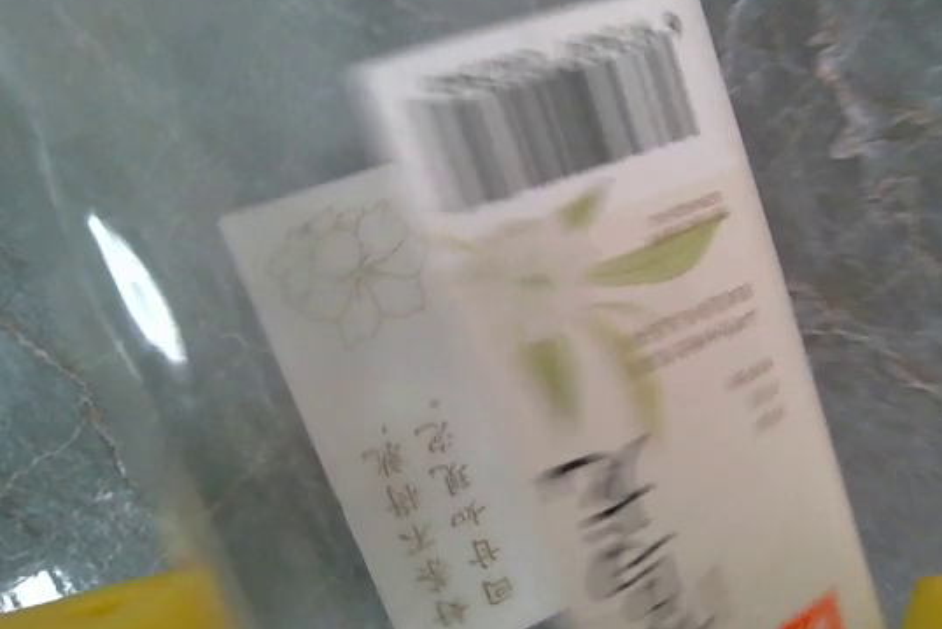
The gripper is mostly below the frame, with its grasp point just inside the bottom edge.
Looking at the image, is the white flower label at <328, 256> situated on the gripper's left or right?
left
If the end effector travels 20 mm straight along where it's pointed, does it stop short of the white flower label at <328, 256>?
yep
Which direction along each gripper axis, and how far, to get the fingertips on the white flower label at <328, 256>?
left: 36 mm, up: 39 mm and forward: 33 mm
